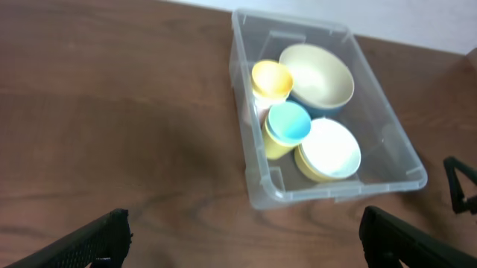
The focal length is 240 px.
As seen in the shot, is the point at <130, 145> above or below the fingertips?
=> above
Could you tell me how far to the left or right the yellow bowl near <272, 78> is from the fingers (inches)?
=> right by 2.2
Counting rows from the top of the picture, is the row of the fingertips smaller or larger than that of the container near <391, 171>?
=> larger
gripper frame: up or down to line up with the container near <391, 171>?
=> down
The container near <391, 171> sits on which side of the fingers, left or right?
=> right
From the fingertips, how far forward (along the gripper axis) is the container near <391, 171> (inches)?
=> 11.1
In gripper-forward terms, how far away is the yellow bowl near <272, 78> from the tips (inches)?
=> 13.6
